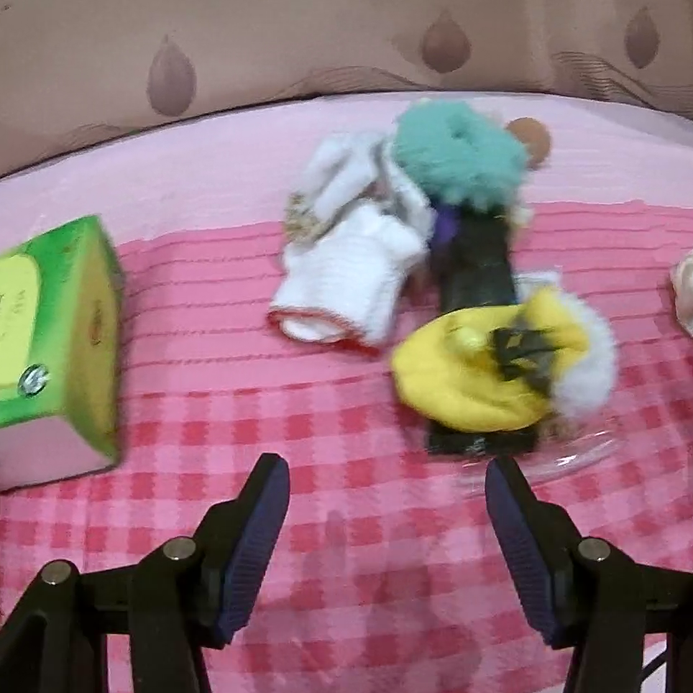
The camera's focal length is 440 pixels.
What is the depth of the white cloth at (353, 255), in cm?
23.2
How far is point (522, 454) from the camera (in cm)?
18.8
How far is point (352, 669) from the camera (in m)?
0.136
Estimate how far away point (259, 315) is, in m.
0.241
